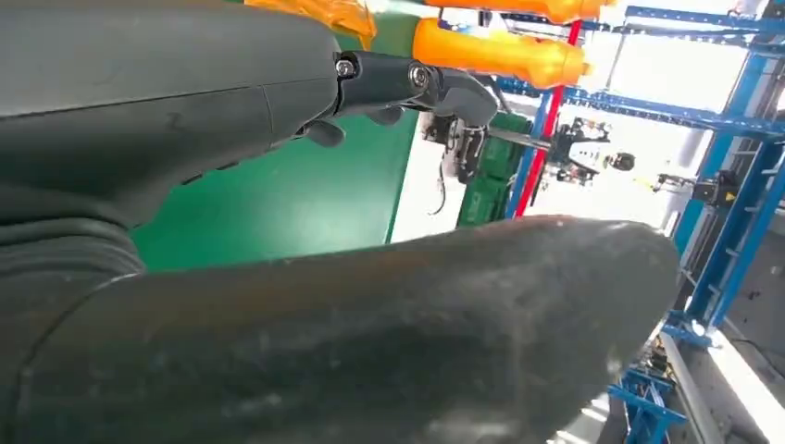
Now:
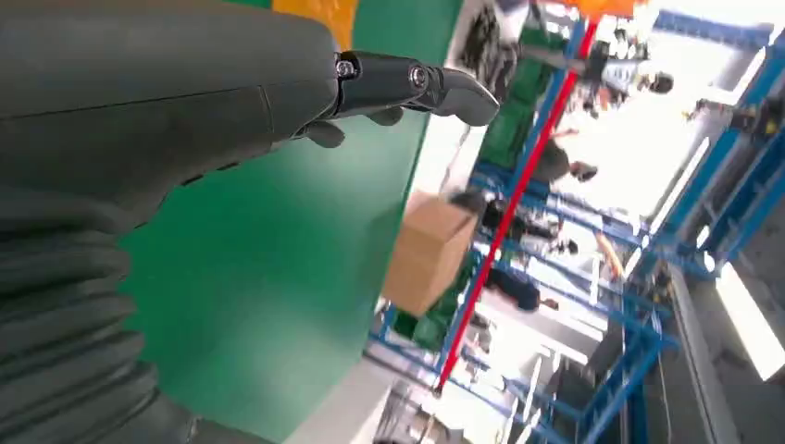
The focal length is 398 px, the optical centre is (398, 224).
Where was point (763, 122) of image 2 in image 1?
[721, 193]
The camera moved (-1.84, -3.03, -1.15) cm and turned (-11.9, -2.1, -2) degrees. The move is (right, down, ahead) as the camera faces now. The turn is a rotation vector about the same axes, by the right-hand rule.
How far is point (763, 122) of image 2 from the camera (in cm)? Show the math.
Match in image 1: (721, 193)
Lens distortion: small
With the camera's turn undone = (721, 193) rotated by (11.9, 2.1, 2) degrees = (761, 117)
Parallax in y = 117 - 122 = -5 px, too small to triangulate
Estimated depth ~ 302.1 cm
